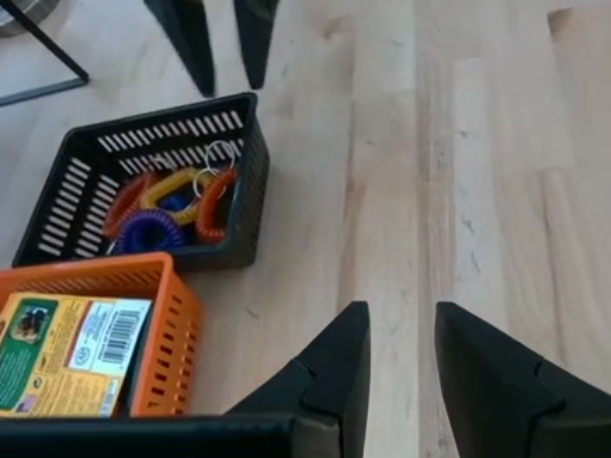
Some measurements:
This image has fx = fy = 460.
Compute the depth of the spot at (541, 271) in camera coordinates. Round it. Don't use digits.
Twenty-three centimetres
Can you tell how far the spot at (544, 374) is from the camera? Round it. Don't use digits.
Six centimetres
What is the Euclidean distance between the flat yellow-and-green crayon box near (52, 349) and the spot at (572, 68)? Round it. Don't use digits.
Thirty-six centimetres
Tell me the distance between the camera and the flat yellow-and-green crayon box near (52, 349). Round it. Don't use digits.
Twenty-seven centimetres
